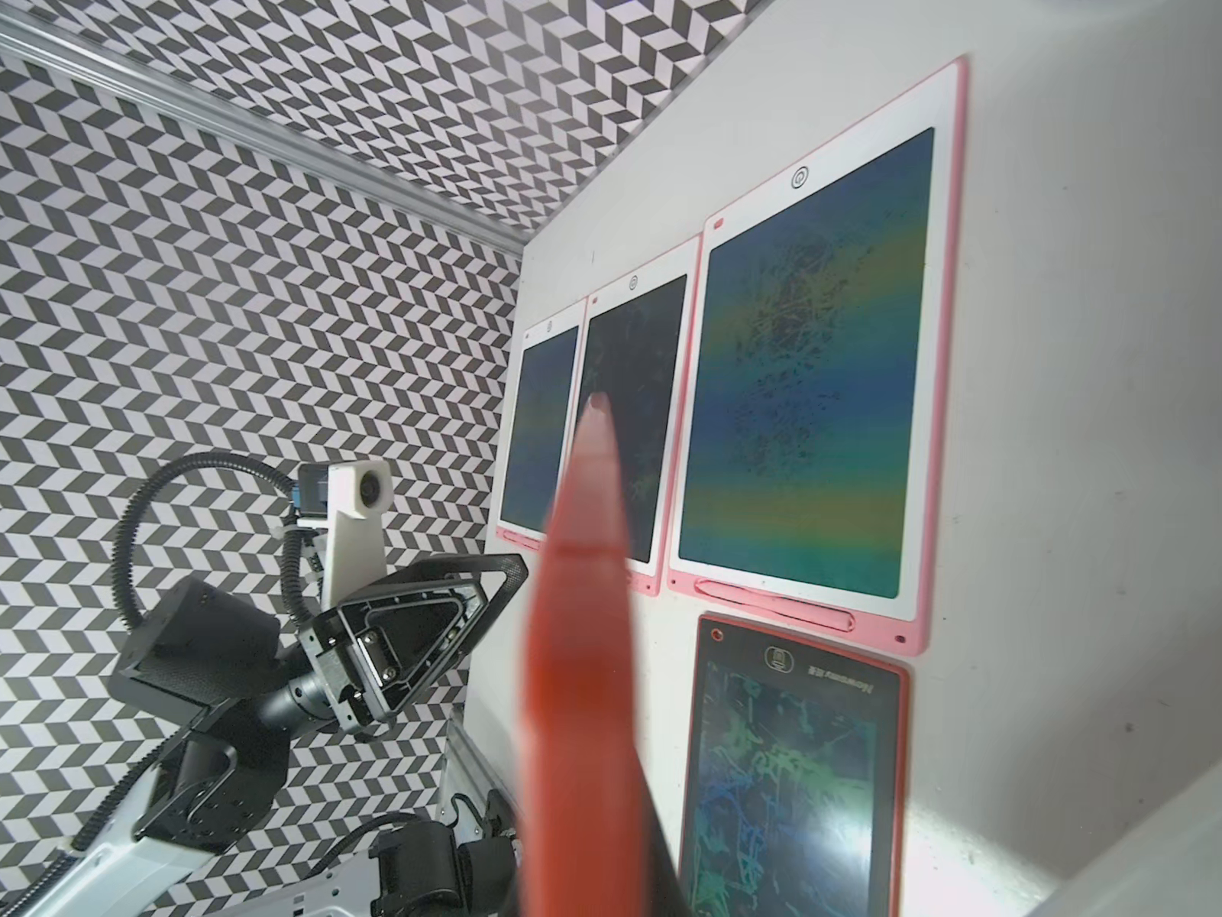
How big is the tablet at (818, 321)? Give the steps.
Physical size ≈ 26.0 cm
Opposite edges: (796, 626), (831, 142)
Size in the image = √((831 − 796)² + (626 − 142)²) = 485 px
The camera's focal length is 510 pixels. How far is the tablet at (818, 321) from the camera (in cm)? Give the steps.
Distance = focal length × physical size ÷ size in the image = 510 × 26.0 ÷ 485 = 27.3 cm
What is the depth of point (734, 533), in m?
0.32
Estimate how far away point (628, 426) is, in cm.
43.1
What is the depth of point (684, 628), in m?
0.34
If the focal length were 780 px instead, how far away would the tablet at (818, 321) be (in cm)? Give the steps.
Distance = focal length × physical size ÷ size in the image = 780 × 26.0 ÷ 485 = 41.8 cm
